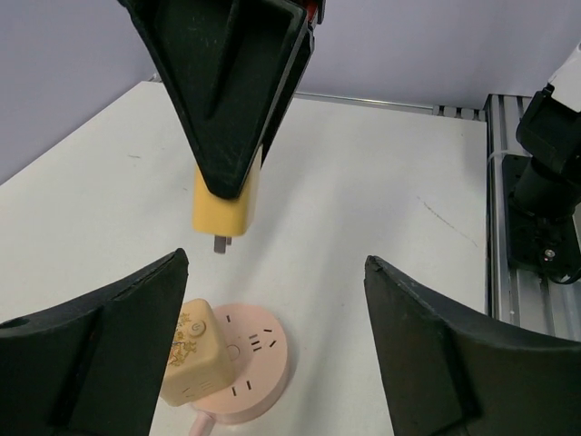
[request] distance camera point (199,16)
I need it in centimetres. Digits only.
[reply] 13.3
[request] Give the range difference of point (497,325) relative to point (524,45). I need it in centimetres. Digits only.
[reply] -48.9
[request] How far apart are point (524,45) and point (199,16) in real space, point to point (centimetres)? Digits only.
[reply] 63.6
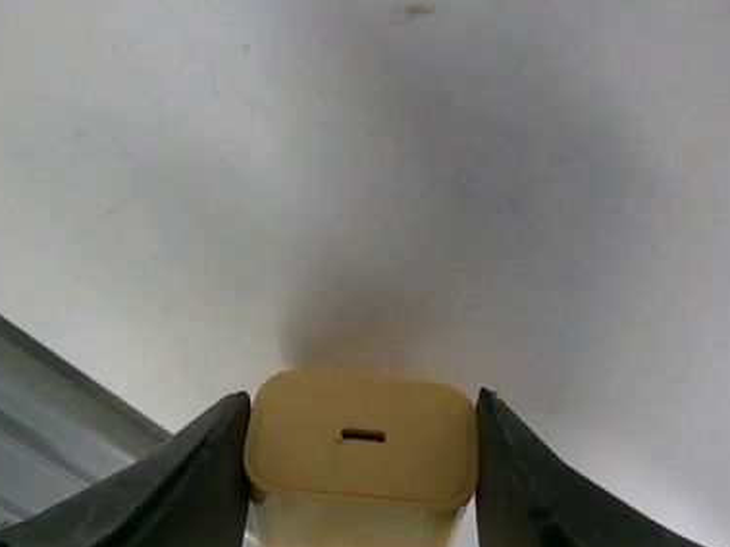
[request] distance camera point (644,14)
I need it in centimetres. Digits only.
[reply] 11.8
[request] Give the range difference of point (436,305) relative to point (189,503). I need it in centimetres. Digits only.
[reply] 5.7
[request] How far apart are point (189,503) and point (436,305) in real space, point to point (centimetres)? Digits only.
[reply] 7.3
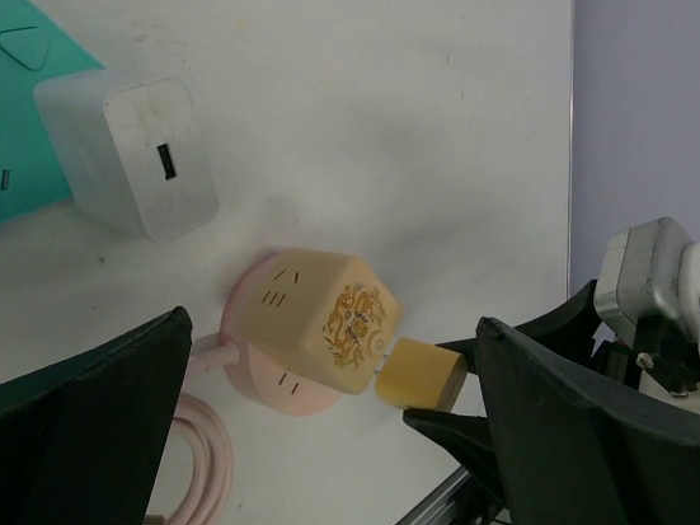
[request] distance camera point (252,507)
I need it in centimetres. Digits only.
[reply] 32.1
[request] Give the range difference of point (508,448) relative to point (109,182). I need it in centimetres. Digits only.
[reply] -5.3
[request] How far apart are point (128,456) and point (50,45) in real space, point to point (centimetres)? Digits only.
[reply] 15.5
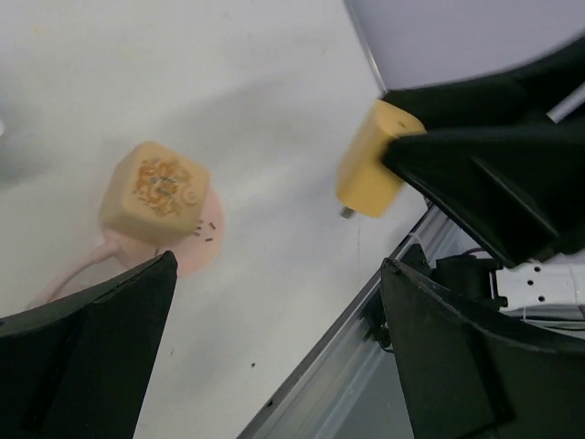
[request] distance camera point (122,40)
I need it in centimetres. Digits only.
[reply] 33.7
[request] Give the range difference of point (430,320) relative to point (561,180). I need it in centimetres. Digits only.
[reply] -4.7
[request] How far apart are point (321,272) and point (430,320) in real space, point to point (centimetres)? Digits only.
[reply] 37.3
